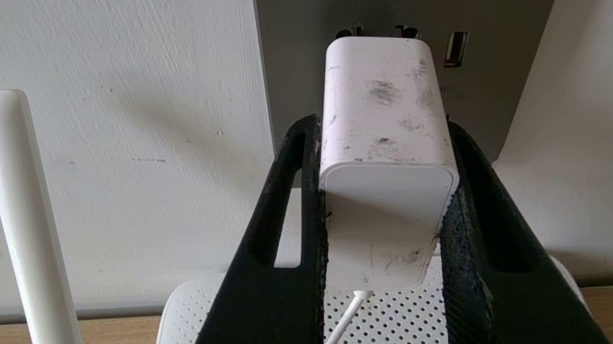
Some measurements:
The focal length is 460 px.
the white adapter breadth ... 28 mm.
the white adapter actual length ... 68 mm.
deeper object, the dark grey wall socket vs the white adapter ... The dark grey wall socket.
